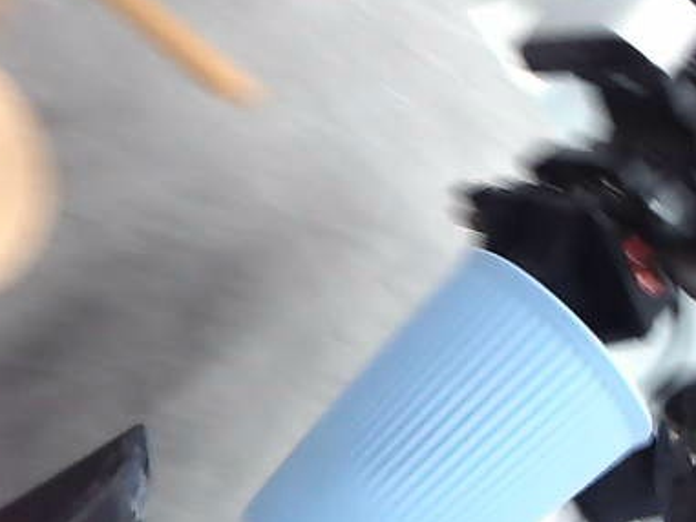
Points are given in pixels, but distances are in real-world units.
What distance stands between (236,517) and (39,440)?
9.4cm

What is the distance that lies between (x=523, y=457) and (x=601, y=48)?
0.538 feet

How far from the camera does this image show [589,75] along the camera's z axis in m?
0.31

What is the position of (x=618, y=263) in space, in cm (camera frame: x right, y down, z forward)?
(9.7, 0.1, 29.3)

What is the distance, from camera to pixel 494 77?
0.87 metres

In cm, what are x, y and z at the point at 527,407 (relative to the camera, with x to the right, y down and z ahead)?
(4.3, 3.6, 19.9)

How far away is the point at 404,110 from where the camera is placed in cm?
69.1

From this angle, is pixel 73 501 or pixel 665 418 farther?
pixel 665 418

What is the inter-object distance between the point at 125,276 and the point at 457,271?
0.23 meters

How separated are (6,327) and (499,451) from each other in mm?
231

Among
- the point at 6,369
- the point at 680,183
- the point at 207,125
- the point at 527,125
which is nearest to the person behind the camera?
the point at 680,183

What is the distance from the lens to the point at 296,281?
0.49 m

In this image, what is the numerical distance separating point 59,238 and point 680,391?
40.8 cm

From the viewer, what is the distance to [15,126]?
40.4 centimetres

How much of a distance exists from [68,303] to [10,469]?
0.264 ft

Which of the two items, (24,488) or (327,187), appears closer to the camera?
(24,488)

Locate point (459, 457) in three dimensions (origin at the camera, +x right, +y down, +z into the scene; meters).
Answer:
(0.027, 0.048, 0.201)

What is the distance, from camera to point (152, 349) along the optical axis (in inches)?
15.51

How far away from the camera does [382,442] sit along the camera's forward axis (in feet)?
0.68

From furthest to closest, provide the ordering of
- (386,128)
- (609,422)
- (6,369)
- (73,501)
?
1. (386,128)
2. (6,369)
3. (609,422)
4. (73,501)

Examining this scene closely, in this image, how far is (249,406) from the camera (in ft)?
1.36

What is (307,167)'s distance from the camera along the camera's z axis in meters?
0.56

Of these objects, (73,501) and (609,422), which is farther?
(609,422)
